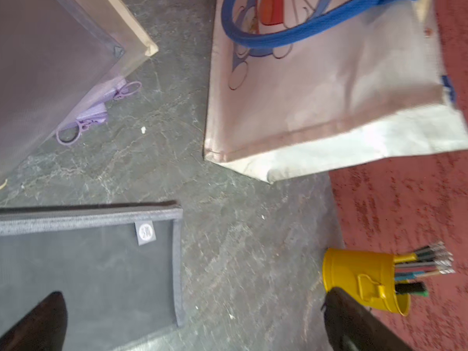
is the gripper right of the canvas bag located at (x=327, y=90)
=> nope
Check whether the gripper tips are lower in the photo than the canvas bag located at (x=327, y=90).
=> Yep.
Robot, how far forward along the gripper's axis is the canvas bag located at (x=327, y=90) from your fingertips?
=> Roughly 178 mm.
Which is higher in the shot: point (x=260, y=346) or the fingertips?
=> The fingertips.
